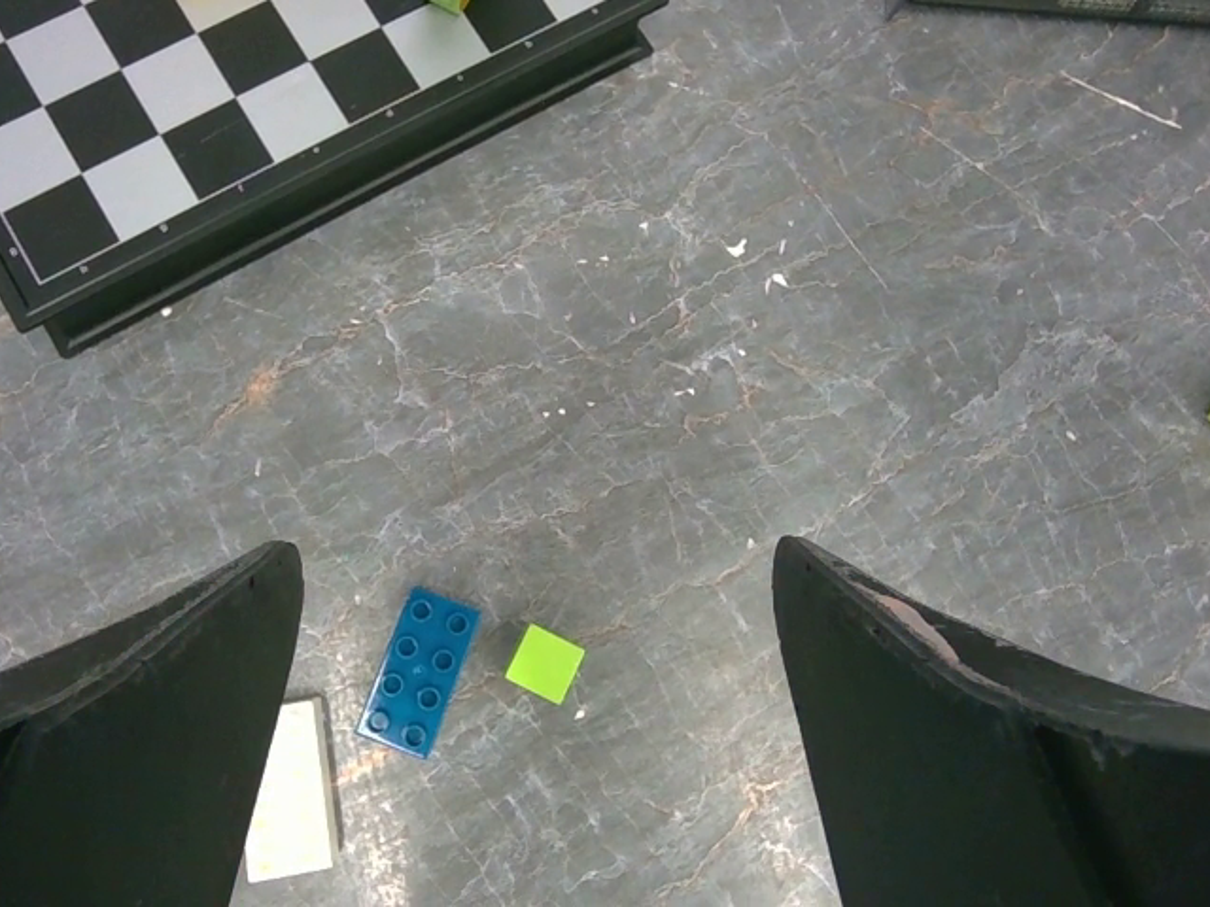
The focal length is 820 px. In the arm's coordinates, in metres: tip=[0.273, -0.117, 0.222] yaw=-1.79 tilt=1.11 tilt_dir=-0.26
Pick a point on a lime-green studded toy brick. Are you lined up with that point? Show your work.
Lime-green studded toy brick: at (545, 662)
Where the gripper would land if lowered vertically: (507, 608)
Error right in the picture ≈ 0.015 m
Error up in the picture ≈ -0.022 m
Picture right, in the arm's axes = (cos(yaw), sin(yaw)) = (cos(-1.79), sin(-1.79)) = (-0.217, -0.976)
Picture up, in the arm's axes = (-sin(yaw), cos(yaw)) = (0.976, -0.217)
Move = error right × picture right + error up × picture up = 0.015 × (-0.217, -0.976) + (-0.022) × (0.976, -0.217) = (-0.025, -0.010) m
Goal = tip + move = (0.273, -0.117) + (-0.025, -0.010) = (0.248, -0.127) m
Distance to move = √((-0.025)² + (-0.010)²) = 0.027 m
Lined up (within 0.02 m)? 0.027 ≥ 0.02, so no
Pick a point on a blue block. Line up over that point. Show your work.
Blue block: at (433, 633)
Where the gripper would land if lowered vertically: (507, 608)
Error right in the picture ≈ -0.031 m
Error up in the picture ≈ -0.010 m
Picture right, in the arm's axes = (cos(yaw), sin(yaw)) = (cos(-1.79), sin(-1.79)) = (-0.217, -0.976)
Picture up, in the arm's axes = (-sin(yaw), cos(yaw)) = (0.976, -0.217)
Move = error right × picture right + error up × picture up = -0.031 × (-0.217, -0.976) + (-0.010) × (0.976, -0.217) = (-0.003, 0.032) m
Goal = tip + move = (0.273, -0.117) + (-0.003, 0.032) = (0.270, -0.085) m
Distance to move = √((-0.003)² + 0.032²) = 0.032 m
Lined up before the move (within 0.02 m)? 0.032 ≥ 0.02, so no
